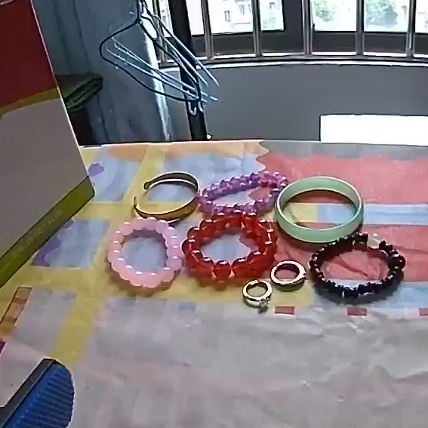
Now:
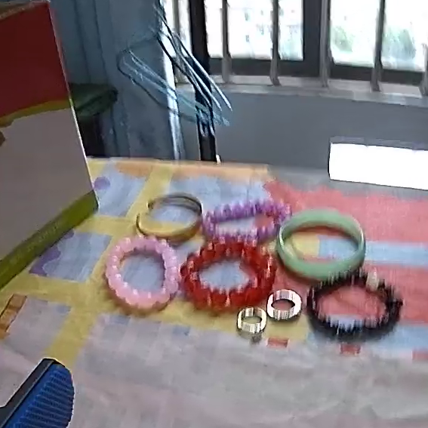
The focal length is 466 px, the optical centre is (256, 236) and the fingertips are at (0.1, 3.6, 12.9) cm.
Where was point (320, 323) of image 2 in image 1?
[325, 287]
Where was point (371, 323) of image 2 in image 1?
[376, 284]
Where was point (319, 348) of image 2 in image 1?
[326, 312]
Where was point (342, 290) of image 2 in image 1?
[344, 254]
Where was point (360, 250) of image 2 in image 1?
[358, 213]
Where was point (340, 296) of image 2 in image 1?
[343, 259]
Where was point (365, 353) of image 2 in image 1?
[372, 314]
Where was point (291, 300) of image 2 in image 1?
[294, 267]
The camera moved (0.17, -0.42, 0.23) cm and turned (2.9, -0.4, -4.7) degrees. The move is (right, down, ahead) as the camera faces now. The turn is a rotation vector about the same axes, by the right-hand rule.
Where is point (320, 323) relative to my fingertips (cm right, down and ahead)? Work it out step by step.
Match in image 1: (325, 287)
Lens distortion: small
With the camera's turn undone = (325, 287) rotated by (-2.9, 0.4, 4.7) degrees = (323, 317)
Shift in y = 317 - 323 = -6 px, too small to triangulate
Depth by eye ≈ 32.5 cm
Right of the camera = (x - centre x) * depth / focal length = (320 - 256) * 32.5 / 466 = 4.5 cm
Down from the camera = (y - centre y) * depth / focal length = (323 - 236) * 32.5 / 466 = 6.1 cm
Offset = (right, down, depth) - fingertips = (4.5, 6.1, 32.5) - (0.1, 3.6, 12.9) = (4.4, 2.5, 19.6) cm
Would closing now pinch that exact spot? no
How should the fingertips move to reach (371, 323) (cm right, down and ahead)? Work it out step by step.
Match in image 1: (376, 284)
Lens distortion: small
With the camera's turn undone = (376, 284) rotated by (-2.9, 0.4, 4.7) degrees = (375, 318)
Shift in y = 318 - 323 = -5 px, too small to triangulate
Depth by eye ≈ 31.9 cm
Right of the camera ≈ 8.1 cm
Down from the camera ≈ 6.2 cm
Offset = (right, down, depth) - fingertips = (8.1, 6.2, 31.9) - (0.1, 3.6, 12.9) = (8.0, 2.6, 19.0) cm
Would closing now pinch that exact spot? no
